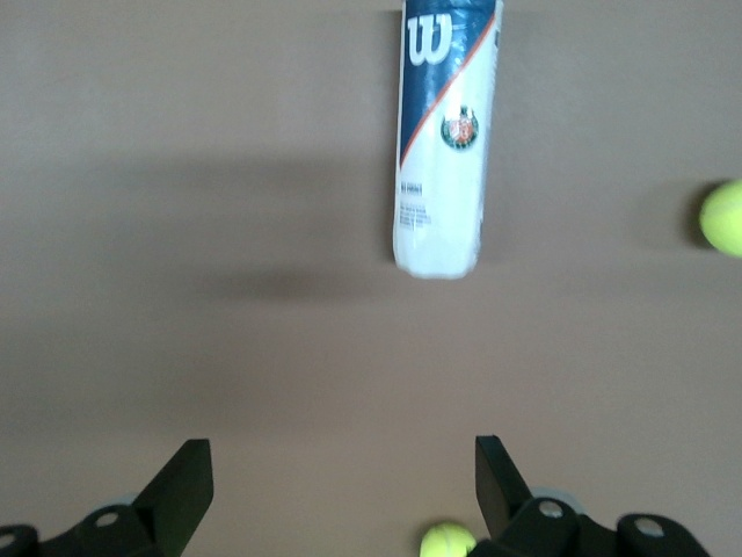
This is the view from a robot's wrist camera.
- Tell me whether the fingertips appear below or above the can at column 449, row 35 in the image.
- below
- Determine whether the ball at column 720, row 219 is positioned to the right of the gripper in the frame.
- yes
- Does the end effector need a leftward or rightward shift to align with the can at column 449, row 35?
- right
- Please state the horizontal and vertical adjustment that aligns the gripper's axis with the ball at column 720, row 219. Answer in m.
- right 0.306 m, up 0.086 m
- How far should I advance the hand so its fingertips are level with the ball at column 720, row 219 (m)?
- 0.221 m
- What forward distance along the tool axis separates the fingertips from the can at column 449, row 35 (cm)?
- 15.7 cm
